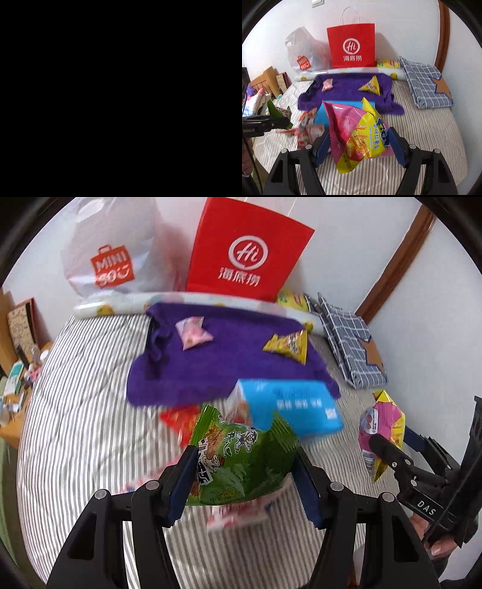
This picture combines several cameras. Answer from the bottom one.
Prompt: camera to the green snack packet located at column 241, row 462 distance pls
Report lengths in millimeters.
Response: 97

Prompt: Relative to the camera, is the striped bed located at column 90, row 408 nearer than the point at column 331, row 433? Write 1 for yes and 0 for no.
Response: 1

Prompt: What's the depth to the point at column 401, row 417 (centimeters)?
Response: 14.4

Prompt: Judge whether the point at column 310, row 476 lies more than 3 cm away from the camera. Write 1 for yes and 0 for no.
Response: 1

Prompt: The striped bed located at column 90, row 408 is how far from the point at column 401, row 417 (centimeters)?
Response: 39.1

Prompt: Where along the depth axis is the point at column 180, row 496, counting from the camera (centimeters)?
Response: 7.2

